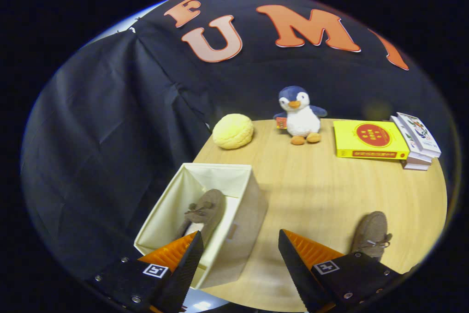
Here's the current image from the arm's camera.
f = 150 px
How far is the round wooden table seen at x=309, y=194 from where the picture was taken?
369mm.
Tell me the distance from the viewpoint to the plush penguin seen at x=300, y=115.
432mm.
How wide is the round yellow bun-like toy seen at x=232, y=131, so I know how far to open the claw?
152mm.
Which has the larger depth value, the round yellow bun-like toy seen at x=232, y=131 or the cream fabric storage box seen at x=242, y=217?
The round yellow bun-like toy.
